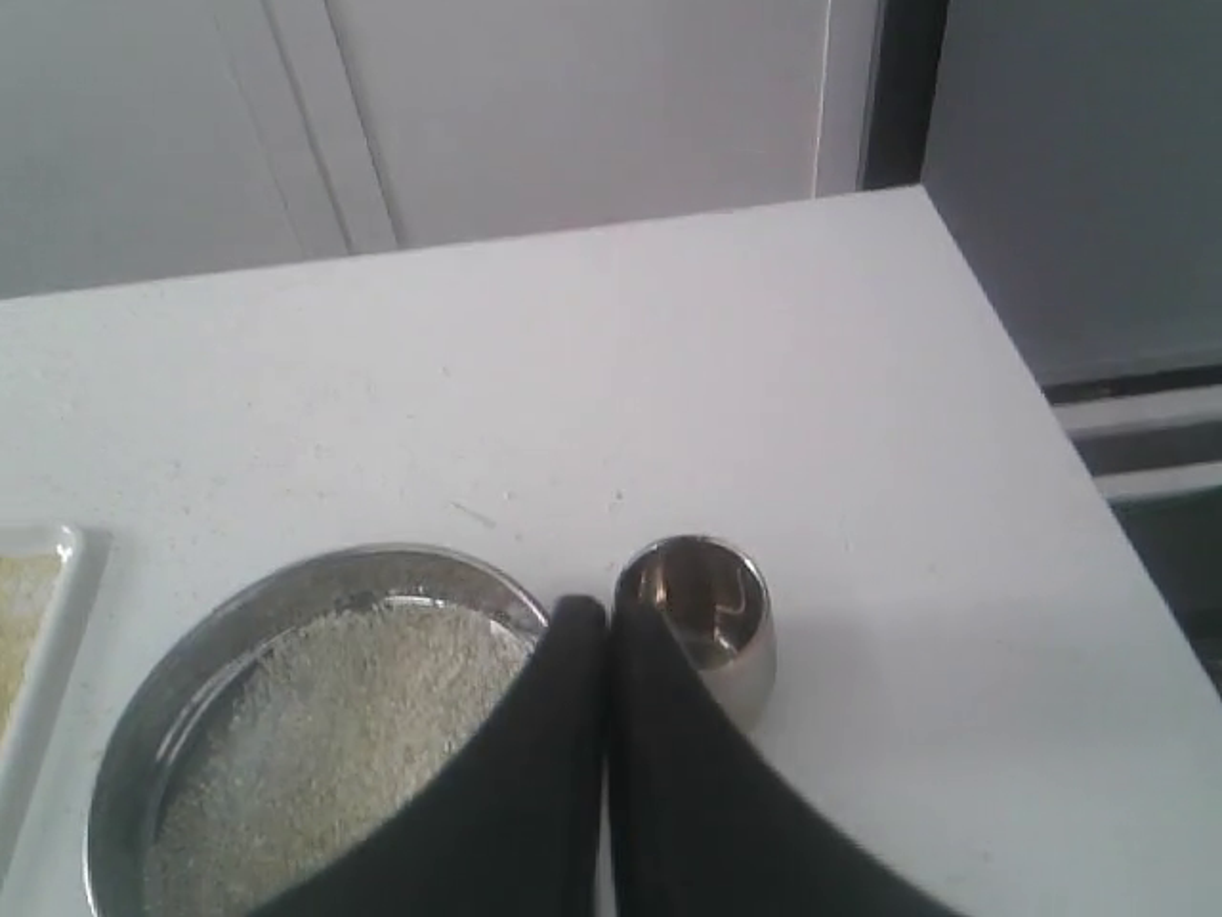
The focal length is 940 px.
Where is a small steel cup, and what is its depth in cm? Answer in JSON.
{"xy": [697, 581], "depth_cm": 43.7}
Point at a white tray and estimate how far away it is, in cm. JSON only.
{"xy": [58, 639], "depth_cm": 51.3}
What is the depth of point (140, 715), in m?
0.432
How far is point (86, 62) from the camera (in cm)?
80.4
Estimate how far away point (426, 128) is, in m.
0.829
